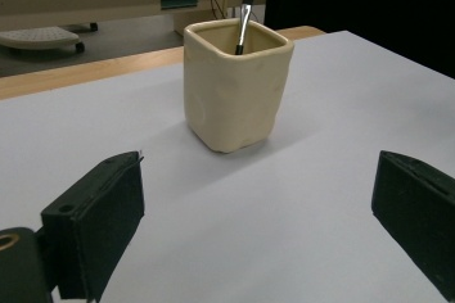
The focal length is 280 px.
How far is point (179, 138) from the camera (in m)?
0.300
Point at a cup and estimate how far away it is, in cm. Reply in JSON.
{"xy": [237, 85], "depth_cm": 22.7}
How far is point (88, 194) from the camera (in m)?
0.067
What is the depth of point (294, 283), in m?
0.197
